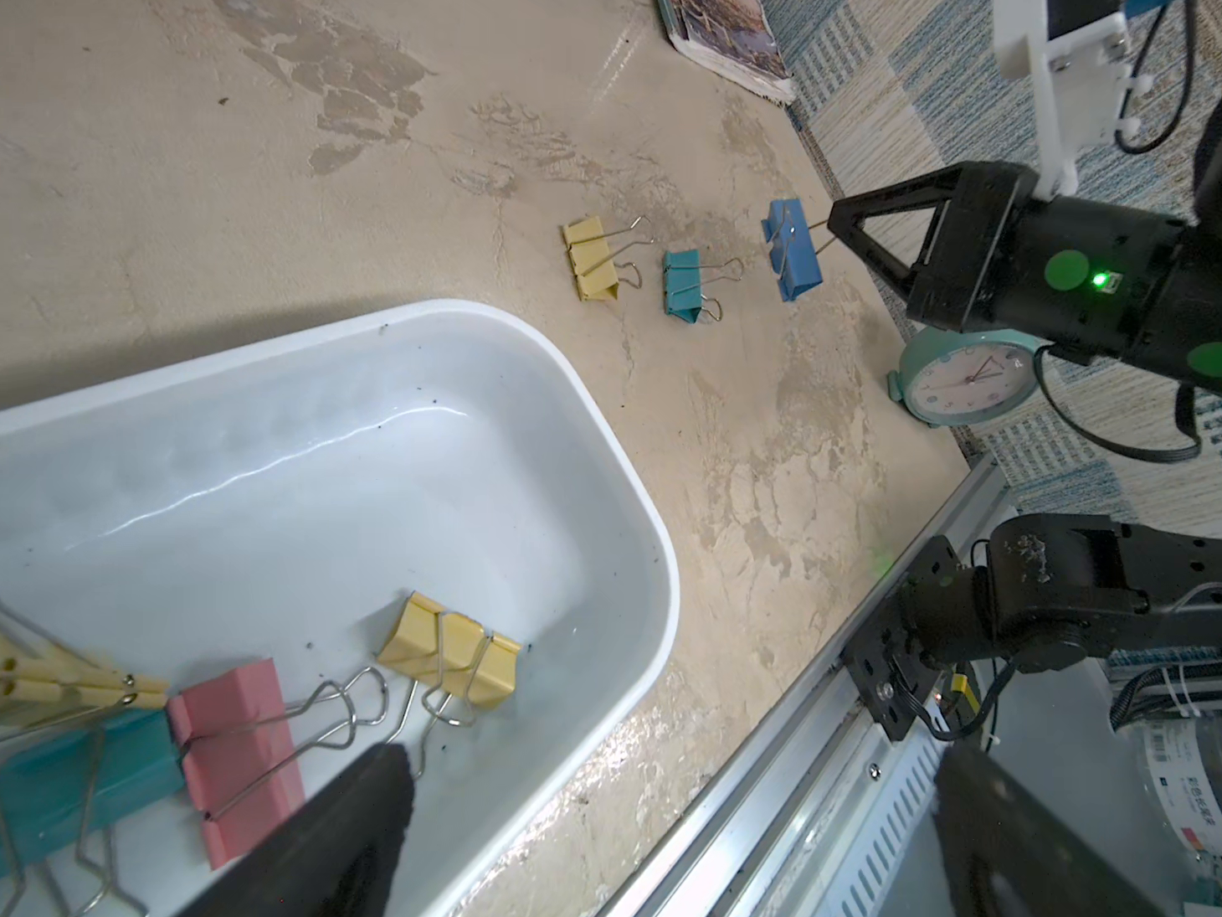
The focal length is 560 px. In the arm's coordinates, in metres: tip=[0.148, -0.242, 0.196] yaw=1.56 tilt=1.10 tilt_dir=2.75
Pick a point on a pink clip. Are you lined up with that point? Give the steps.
Pink clip: at (228, 703)
Going straight down, the gripper lands at: (405, 778)
Offset right in the image ≈ -0.064 m
Offset up in the image ≈ 0.019 m
Image right, in the arm's axes = (cos(yaw), sin(yaw)) = (cos(1.56), sin(1.56)) = (0.011, 1.000)
Image up, in the arm's axes = (-sin(yaw), cos(yaw)) = (-1.000, 0.011)
Move = offset right · image right + offset up · image up = -0.064 · (0.011, 1.000) + 0.019 · (-1.000, 0.011) = (-0.020, -0.064) m
Goal = tip + move = (0.148, -0.242) + (-0.020, -0.064) = (0.128, -0.306) m
Length of the move = √((-0.020)² + (-0.064)²) = 0.067 m
Lined up (within 0.02 m)? 0.067 ≥ 0.02, so no
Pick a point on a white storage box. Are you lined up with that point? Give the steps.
White storage box: at (212, 511)
Going straight down, the gripper lands at: (405, 778)
Offset right in the image ≈ -0.088 m
Offset up in the image ≈ 0.079 m
Image right, in the arm's axes = (cos(yaw), sin(yaw)) = (cos(1.56), sin(1.56)) = (0.011, 1.000)
Image up, in the arm's axes = (-sin(yaw), cos(yaw)) = (-1.000, 0.011)
Move = offset right · image right + offset up · image up = -0.088 · (0.011, 1.000) + 0.079 · (-1.000, 0.011) = (-0.080, -0.087) m
Goal = tip + move = (0.148, -0.242) + (-0.080, -0.087) = (0.068, -0.329) m
Length of the move = √((-0.080)² + (-0.087)²) = 0.118 m
Lined up (within 0.02 m)? 0.118 ≥ 0.02, so no
